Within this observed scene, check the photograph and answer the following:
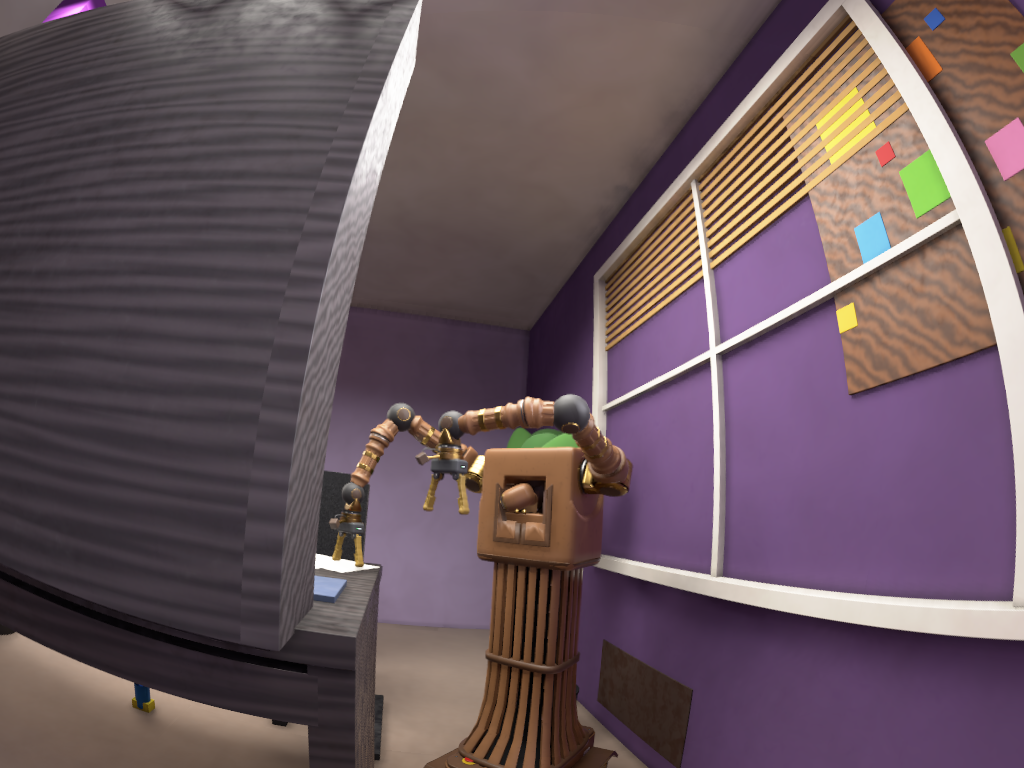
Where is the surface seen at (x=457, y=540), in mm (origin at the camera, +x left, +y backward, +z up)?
(437, -3656, -1254)

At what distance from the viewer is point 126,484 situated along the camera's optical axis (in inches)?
20.57

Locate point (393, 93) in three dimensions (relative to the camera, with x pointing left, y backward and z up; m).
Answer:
(0.269, -0.918, 0.659)

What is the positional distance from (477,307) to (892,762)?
147.57 inches

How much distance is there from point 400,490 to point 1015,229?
3.821 m

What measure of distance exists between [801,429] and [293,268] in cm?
117.8

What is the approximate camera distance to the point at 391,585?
3.447 meters

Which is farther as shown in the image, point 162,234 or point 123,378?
point 162,234

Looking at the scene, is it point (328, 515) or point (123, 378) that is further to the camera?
point (328, 515)

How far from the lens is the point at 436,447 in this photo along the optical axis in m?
1.529

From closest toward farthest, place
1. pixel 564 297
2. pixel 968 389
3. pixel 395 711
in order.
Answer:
pixel 968 389 < pixel 395 711 < pixel 564 297

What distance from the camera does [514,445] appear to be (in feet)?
8.643

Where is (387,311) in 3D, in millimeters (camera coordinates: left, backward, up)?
(1078, -3991, 628)

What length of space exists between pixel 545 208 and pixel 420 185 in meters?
0.689

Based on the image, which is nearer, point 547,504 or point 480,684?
point 547,504

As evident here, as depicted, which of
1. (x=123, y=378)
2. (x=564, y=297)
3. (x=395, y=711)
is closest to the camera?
(x=123, y=378)

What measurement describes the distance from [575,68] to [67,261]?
174.2 cm

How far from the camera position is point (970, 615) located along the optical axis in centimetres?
45.2

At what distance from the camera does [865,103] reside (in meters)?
0.803

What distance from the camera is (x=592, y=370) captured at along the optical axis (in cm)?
260.1

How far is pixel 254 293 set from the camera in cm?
63.7

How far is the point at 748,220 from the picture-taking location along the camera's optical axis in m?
1.320

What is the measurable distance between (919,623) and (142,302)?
1.428m
